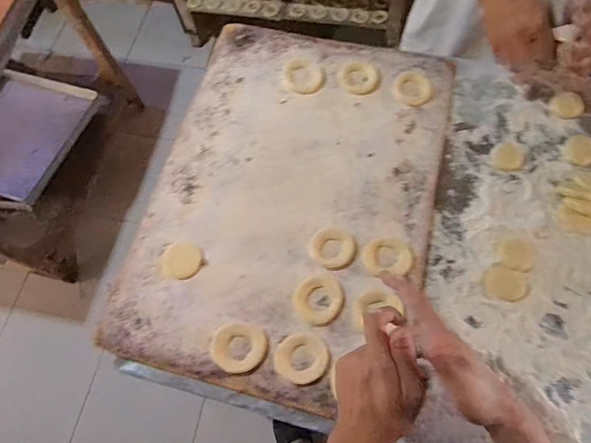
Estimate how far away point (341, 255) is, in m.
0.59
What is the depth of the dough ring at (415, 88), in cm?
69.1
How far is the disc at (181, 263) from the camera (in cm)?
60.6
